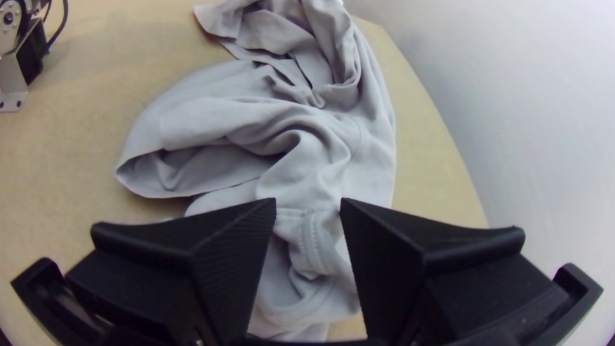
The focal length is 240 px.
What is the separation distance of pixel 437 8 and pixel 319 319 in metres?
0.737

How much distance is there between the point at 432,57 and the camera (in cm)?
53.7

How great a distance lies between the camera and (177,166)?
15.5 centimetres

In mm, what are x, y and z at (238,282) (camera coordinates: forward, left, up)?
(69, 22, -35)

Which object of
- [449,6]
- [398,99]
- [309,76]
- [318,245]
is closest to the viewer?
[318,245]

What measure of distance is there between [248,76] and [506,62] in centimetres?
54.5

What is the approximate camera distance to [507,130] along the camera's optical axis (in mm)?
388

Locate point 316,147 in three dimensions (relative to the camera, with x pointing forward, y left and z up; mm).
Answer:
(146, -5, 15)

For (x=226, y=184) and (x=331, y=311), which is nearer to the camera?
(x=331, y=311)

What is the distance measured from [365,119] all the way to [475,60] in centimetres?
46.2

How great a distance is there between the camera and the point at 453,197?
0.327m

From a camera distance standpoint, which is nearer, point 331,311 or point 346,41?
point 331,311

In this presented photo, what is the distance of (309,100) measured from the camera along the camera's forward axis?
0.756 ft

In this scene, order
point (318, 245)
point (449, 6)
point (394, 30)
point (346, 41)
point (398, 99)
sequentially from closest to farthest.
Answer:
1. point (318, 245)
2. point (346, 41)
3. point (398, 99)
4. point (449, 6)
5. point (394, 30)

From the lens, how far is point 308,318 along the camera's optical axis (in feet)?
0.382

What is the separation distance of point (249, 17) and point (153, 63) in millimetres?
139

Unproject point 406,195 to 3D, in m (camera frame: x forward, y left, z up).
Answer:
(0.279, -0.120, -0.030)

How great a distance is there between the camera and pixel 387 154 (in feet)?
0.626

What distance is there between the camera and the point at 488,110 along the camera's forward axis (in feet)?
1.393

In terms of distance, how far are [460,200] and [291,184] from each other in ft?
1.066

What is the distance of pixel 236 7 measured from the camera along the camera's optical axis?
240mm

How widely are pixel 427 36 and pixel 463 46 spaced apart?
12.5 centimetres
